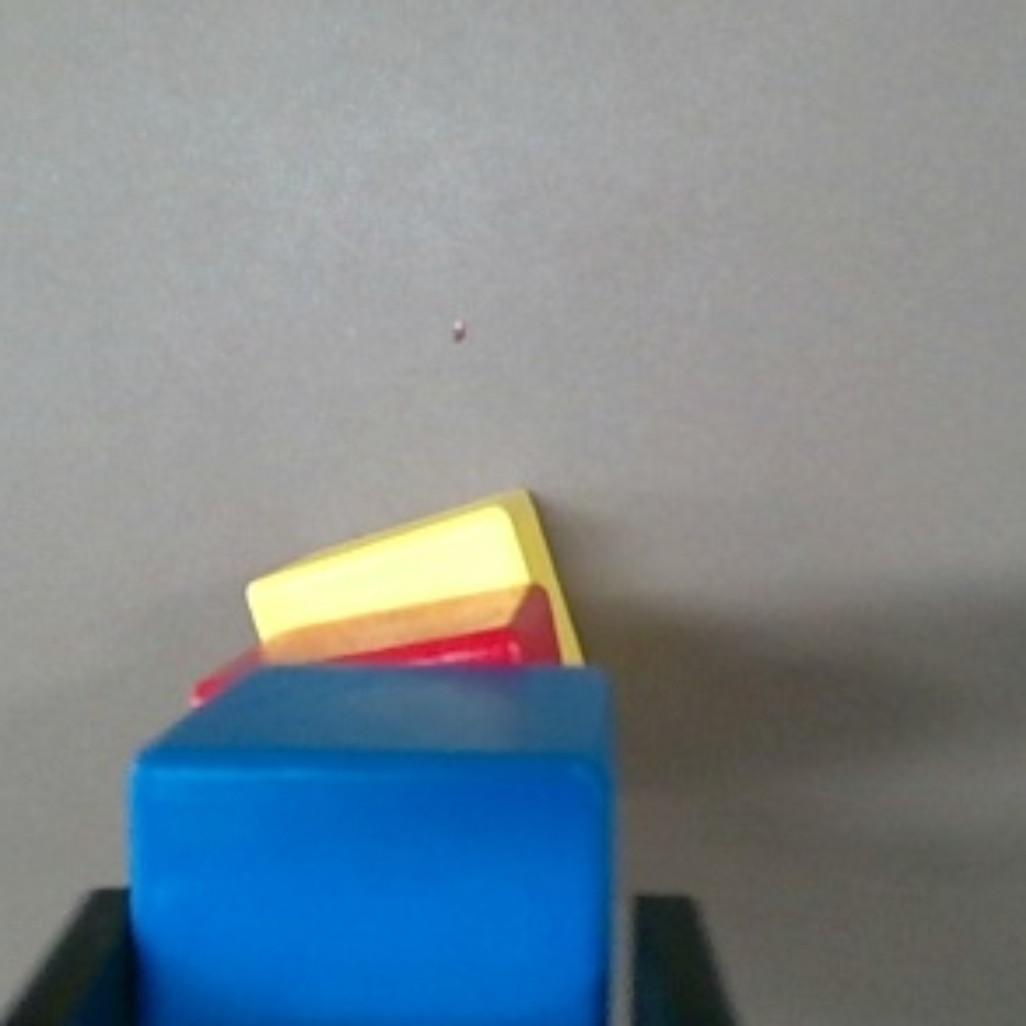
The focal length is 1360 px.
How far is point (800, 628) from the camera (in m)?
0.282
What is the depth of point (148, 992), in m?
0.141
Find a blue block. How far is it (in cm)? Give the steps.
Position in the image: (372, 943)
Opposite edges: (134, 945), (611, 945)
Size in pixels = 611 − 134 = 477 px
Actual size ≈ 5.0 cm
Distance = focal length × actual size ÷ size in pixels = 1360 × 5.0 ÷ 477 = 14.3 cm
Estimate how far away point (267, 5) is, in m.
0.289
